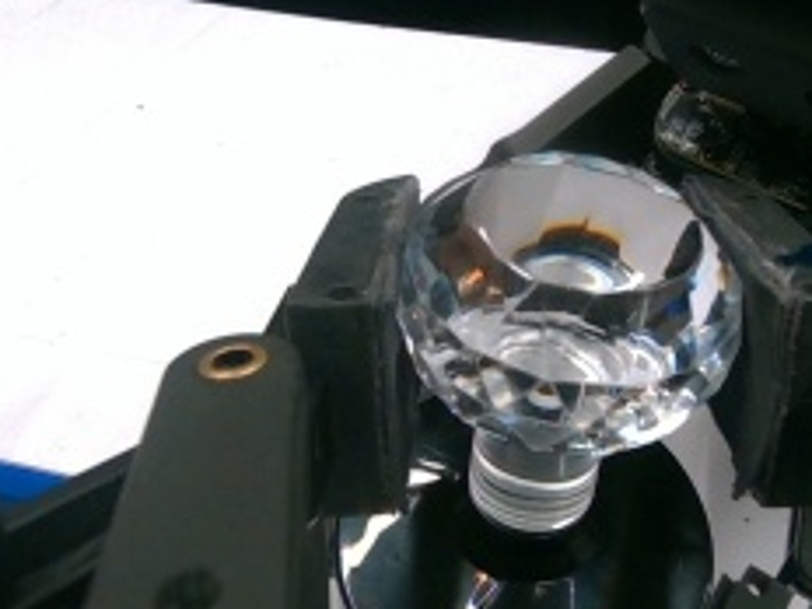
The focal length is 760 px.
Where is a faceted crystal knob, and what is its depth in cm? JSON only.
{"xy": [568, 313], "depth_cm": 7.7}
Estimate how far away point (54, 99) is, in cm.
38.2
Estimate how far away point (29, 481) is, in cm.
20.8
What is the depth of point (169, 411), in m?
0.066
